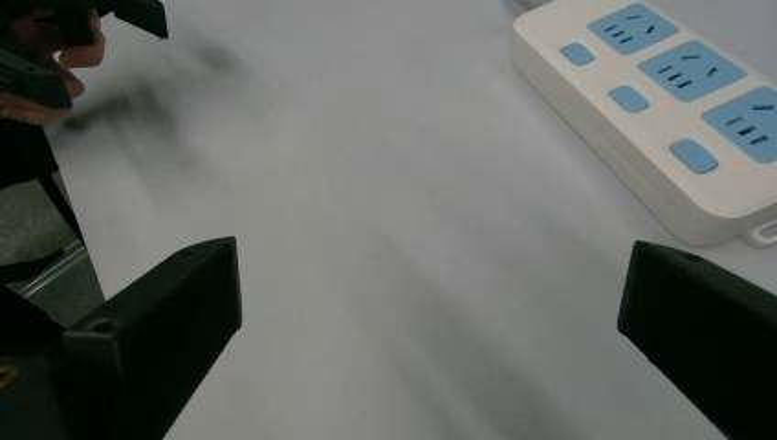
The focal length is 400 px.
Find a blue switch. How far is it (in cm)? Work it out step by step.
Location: (691, 153)
Opposite edges: (679, 141), (710, 169)
Size in the image = sqrt((710 - 679)**2 + (169 - 141)**2) = 42 px
Physical size ~ 1.7 cm
Depth = focal length * physical size / size in the image = 400 * 1.7 / 42 = 16.2 cm
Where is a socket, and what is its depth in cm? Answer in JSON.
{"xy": [689, 68], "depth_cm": 19.5}
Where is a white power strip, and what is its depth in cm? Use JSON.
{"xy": [664, 103], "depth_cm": 18.8}
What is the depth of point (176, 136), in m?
0.312
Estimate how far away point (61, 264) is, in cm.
119.5
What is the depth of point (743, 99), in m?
0.179
